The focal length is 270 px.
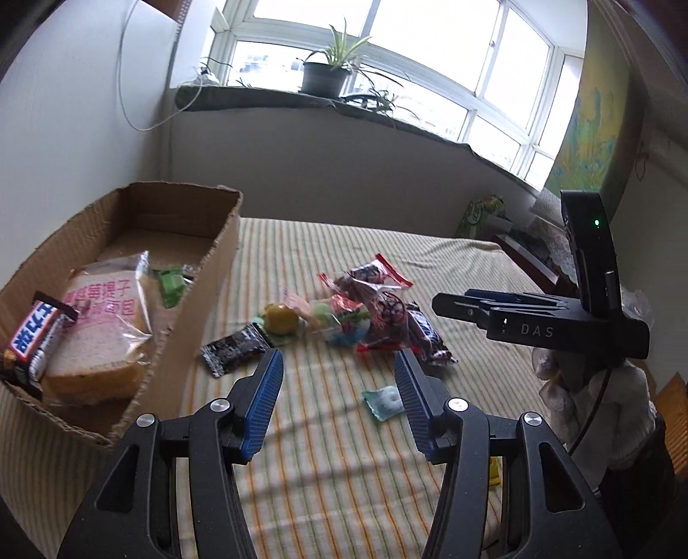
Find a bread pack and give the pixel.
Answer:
(103, 318)

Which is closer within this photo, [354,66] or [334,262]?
[334,262]

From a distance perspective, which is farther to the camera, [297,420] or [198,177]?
[198,177]

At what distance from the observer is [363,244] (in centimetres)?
36.3

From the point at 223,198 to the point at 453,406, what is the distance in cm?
27.7

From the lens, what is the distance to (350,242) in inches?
14.07

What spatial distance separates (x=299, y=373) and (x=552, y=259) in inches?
54.62

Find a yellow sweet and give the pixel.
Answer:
[279, 318]

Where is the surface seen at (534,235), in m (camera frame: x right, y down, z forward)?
(1.019, -0.262, 1.088)

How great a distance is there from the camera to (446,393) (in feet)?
0.271

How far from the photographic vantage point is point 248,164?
661 millimetres

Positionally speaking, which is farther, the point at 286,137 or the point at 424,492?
the point at 286,137

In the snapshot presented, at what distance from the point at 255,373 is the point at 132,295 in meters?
0.119

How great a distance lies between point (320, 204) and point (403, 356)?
752mm

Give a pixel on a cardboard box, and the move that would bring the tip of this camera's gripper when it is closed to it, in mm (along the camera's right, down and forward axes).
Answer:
(223, 241), offset (-91, -70, 64)

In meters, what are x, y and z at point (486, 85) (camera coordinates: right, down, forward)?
(1.033, -1.402, 1.239)

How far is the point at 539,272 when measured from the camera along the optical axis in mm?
741

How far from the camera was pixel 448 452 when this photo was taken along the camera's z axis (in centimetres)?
6.1

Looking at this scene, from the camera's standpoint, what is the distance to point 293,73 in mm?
1065

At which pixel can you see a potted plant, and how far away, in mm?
(327, 73), 596 mm

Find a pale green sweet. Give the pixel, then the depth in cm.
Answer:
(385, 400), 17.8 cm

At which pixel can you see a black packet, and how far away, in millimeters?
(234, 348), 177 millimeters

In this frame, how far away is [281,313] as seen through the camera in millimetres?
207
